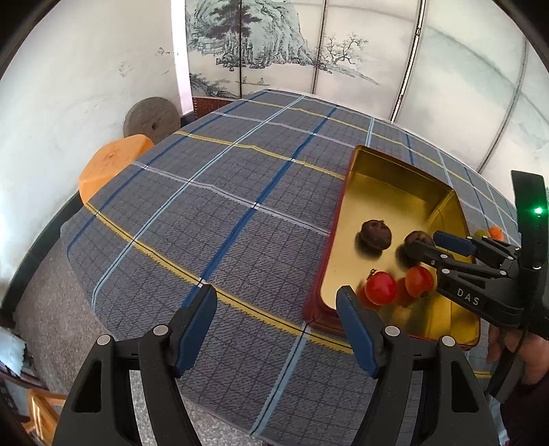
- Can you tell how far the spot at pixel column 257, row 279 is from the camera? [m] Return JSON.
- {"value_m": 0.19}
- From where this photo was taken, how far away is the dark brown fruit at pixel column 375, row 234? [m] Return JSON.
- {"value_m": 0.20}
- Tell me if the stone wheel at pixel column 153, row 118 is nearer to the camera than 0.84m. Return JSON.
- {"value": false}
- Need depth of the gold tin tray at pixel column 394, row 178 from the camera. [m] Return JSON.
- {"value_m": 0.27}
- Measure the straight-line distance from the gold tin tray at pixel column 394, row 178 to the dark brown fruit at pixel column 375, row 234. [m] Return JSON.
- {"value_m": 0.13}
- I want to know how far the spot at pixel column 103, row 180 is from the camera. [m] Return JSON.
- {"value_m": 0.51}
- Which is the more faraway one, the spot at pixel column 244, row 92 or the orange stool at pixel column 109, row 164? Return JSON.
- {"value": "spot at pixel column 244, row 92"}
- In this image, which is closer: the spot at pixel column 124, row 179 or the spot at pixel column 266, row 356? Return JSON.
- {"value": "spot at pixel column 266, row 356"}
